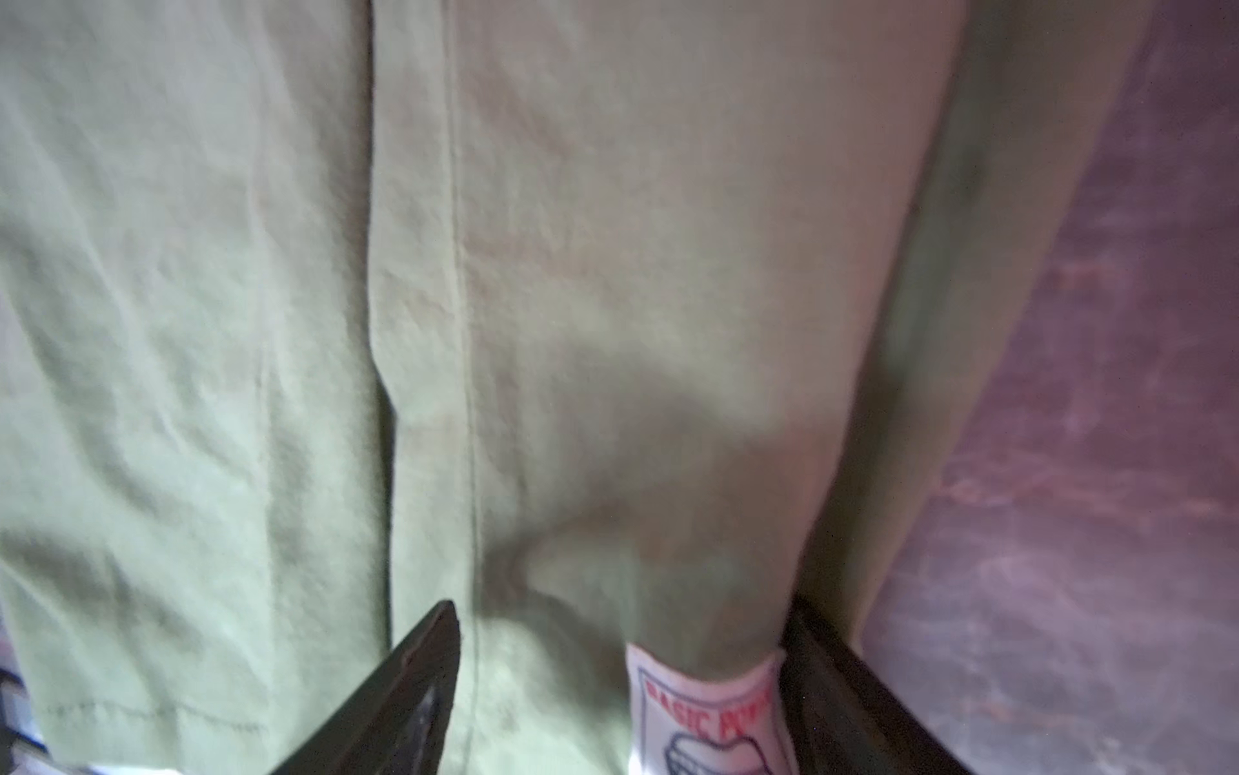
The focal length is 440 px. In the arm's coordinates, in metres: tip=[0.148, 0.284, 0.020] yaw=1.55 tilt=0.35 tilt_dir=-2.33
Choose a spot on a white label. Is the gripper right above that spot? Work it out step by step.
White label: at (710, 711)
Spot straight below the gripper: (608, 622)
Error right in the picture ≈ 0.023 m
Error up in the picture ≈ -0.005 m
Picture right, in the arm's axes = (cos(yaw), sin(yaw)) = (cos(1.55), sin(1.55)) = (0.021, 1.000)
Picture up, in the arm's axes = (-sin(yaw), cos(yaw)) = (-1.000, 0.021)
Move = error right * picture right + error up * picture up = 0.023 * (0.021, 1.000) + (-0.005) * (-1.000, 0.021) = (0.005, 0.023) m
Goal = tip + move = (0.148, 0.284) + (0.005, 0.023) = (0.153, 0.307) m
Length of the move = sqrt(0.005^2 + 0.023^2) = 0.024 m
Lined up (within 0.02 m)? 0.024 >= 0.02, so no
